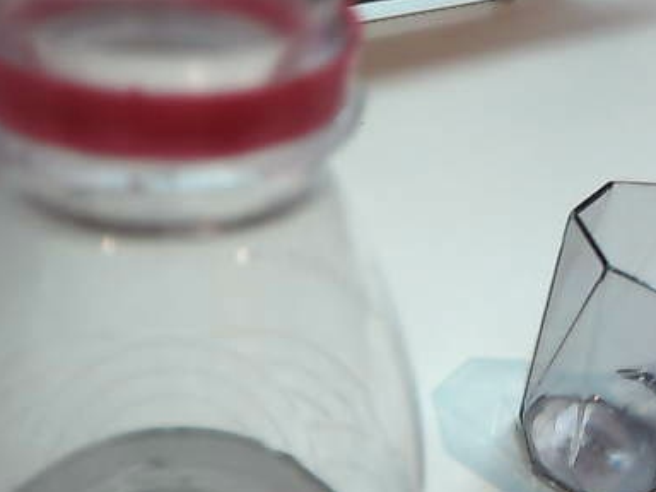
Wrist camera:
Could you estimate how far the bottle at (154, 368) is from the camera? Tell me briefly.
Maybe 0.326 m.
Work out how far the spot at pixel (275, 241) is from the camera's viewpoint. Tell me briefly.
Roughly 0.416 m.
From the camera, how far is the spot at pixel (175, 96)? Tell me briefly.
Maybe 0.504 m.
